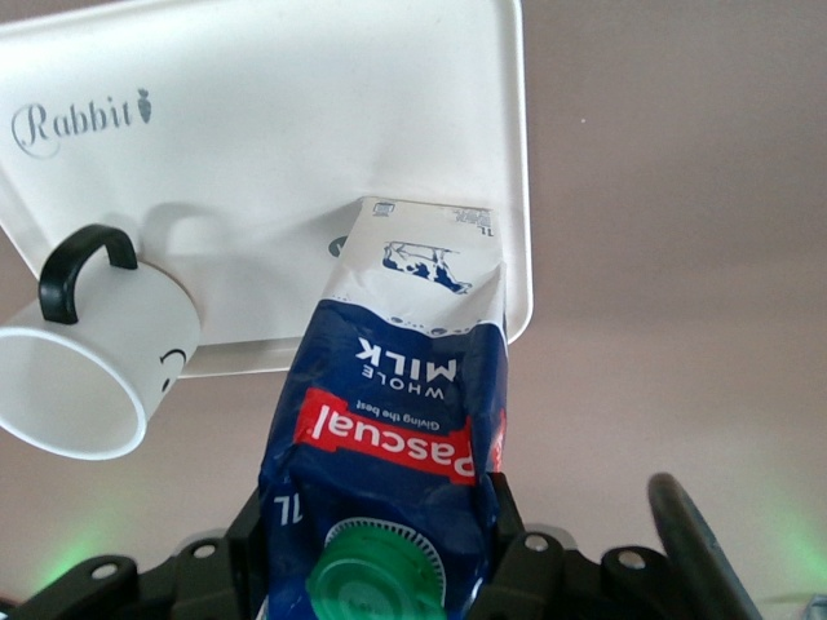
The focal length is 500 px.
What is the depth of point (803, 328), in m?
0.310
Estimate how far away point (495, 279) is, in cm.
21.9
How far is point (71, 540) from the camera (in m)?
0.521
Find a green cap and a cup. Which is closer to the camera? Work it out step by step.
Green cap: at (371, 574), depth: about 11.8 cm
Cup: at (73, 410), depth: about 29.8 cm
Compare the depths: 11.8 < 29.8
Closer: green cap
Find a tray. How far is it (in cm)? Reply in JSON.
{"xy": [222, 129], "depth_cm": 26.5}
